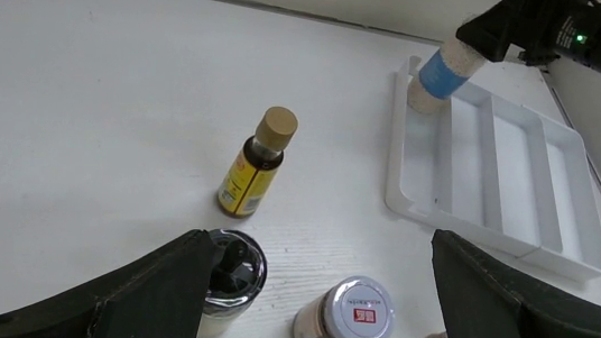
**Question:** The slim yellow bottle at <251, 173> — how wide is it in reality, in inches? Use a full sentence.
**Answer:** The slim yellow bottle at <251, 173> has a width of 1.4in.

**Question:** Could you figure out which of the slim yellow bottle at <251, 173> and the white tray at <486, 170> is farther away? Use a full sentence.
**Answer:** Of the slim yellow bottle at <251, 173> and the white tray at <486, 170>, the more remote from the camera is the white tray.

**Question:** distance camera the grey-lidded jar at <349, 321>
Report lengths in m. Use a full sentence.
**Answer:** Along the camera's viewing axis, the grey-lidded jar at <349, 321> is 0.356m out.

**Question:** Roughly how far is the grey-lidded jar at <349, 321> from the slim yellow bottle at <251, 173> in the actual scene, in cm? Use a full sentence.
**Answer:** The actual distance between the grey-lidded jar at <349, 321> and the slim yellow bottle at <251, 173> is close to 15.1cm.

